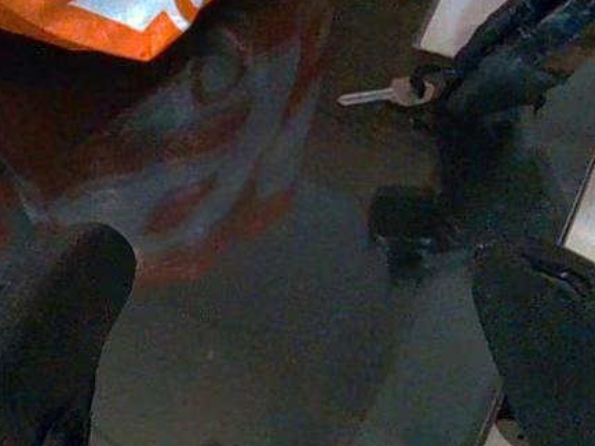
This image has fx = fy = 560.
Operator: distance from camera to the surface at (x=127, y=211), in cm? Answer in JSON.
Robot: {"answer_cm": 23.5}
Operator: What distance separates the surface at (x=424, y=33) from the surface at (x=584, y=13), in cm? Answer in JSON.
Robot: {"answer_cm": 9.0}
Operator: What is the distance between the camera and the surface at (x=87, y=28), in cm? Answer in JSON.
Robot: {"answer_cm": 23.6}
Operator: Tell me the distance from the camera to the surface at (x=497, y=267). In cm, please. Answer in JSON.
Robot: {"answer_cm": 9.6}
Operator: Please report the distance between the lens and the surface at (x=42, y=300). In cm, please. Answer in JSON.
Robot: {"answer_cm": 6.8}
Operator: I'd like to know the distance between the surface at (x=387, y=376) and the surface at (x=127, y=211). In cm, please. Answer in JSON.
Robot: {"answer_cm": 12.4}
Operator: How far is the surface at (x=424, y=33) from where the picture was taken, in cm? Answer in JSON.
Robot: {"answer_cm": 27.7}
